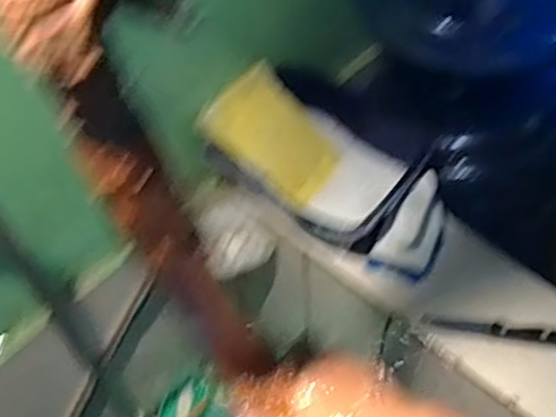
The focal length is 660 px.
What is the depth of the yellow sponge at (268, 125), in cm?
68.2
